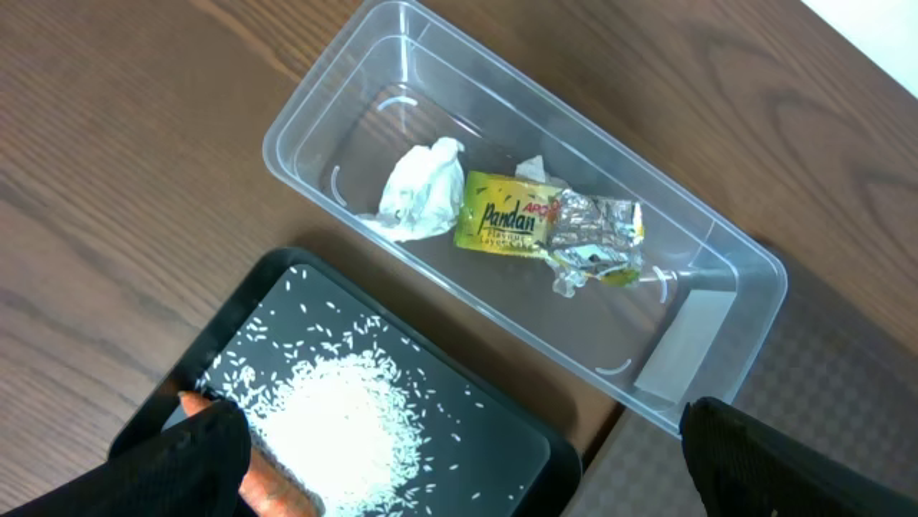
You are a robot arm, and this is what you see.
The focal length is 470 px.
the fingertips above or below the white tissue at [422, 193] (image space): below
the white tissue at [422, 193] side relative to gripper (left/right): left
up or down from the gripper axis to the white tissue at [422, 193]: down
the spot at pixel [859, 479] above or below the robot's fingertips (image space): below
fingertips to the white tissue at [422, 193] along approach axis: 24.2 centimeters
